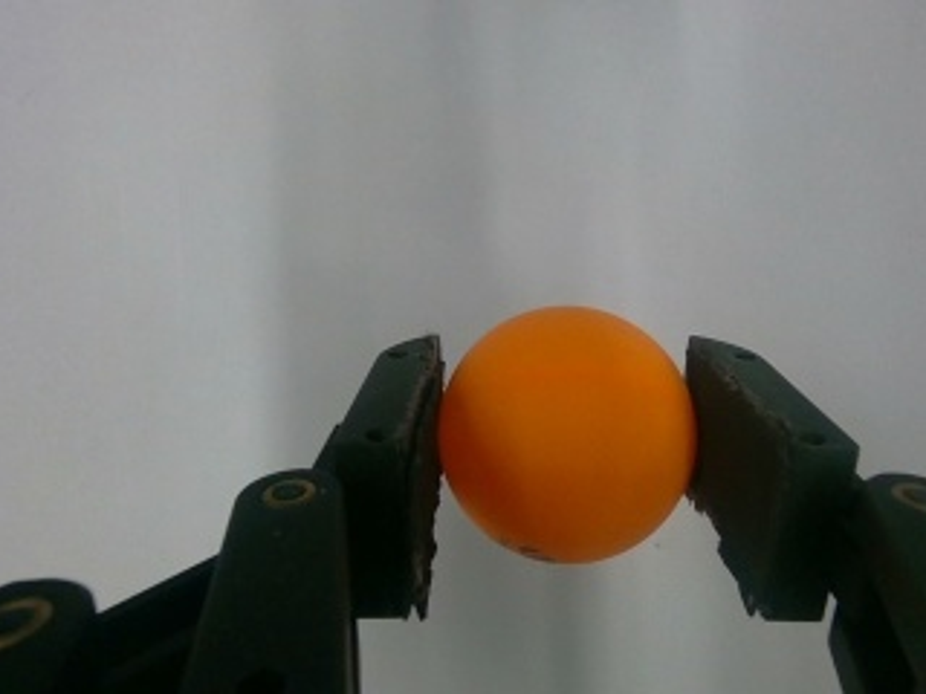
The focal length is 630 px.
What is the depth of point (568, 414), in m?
0.078
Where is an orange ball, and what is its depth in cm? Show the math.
Position in the image: (565, 426)
Edge pixels: (565, 307), (565, 562)
Size in the image = 562 - 307 = 255 px
Actual size ≈ 3.4 cm
Depth = focal length * actual size / size in the image = 630 * 3.4 / 255 = 8.4 cm
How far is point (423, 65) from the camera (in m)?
0.195
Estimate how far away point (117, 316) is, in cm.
22.3
